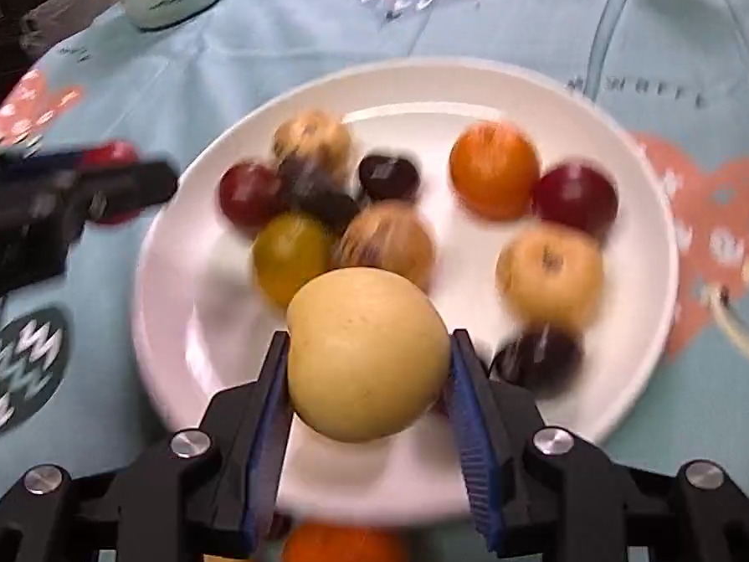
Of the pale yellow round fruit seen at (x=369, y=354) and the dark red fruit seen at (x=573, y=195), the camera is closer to the pale yellow round fruit.
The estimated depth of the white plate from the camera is 24.1 cm.
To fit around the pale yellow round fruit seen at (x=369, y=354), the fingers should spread 3.4 cm.
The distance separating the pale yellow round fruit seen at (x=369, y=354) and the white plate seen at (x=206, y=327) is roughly 16.4 cm.
